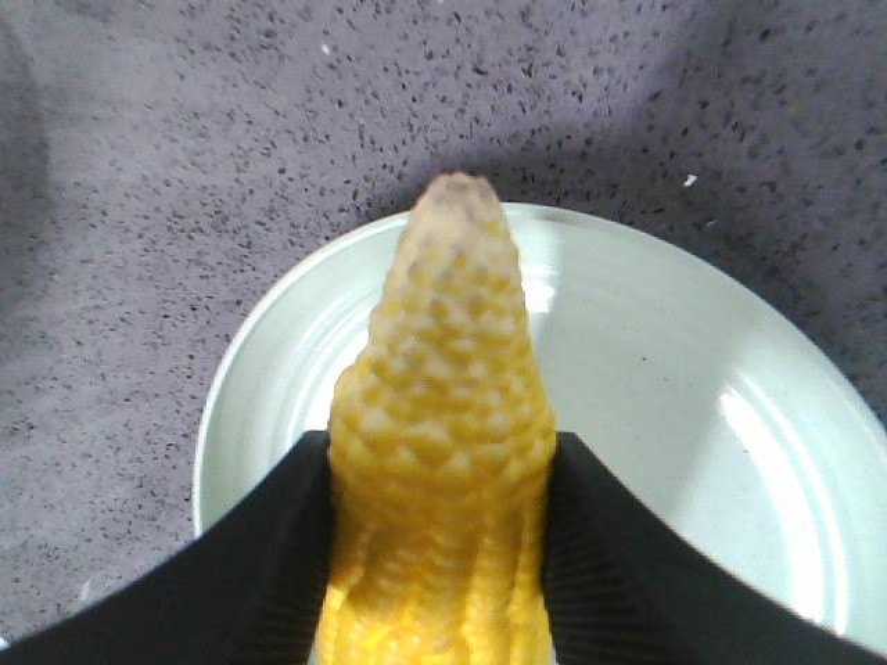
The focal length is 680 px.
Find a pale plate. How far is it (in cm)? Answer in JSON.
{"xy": [722, 416], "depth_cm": 16.7}
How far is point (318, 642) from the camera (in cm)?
11.0
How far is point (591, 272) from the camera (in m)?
0.166
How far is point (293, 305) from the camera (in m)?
0.197
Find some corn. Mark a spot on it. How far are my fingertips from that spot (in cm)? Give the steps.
Where the fingertips would meet: at (443, 480), depth ≈ 12.0 cm
Corn: at (441, 419), depth ≈ 9.8 cm
Forward = object depth - fingertip depth = 9.8 - 12.0 = -2.2 cm
Right of the fingertips ≈ 0.0 cm
Down from the fingertips ≈ -1.4 cm
Distance = sqrt(forward^2 + right^2 + down^2) = sqrt((-2.2)^2 + 0.0^2 + (-1.4)^2) = 2.6 cm
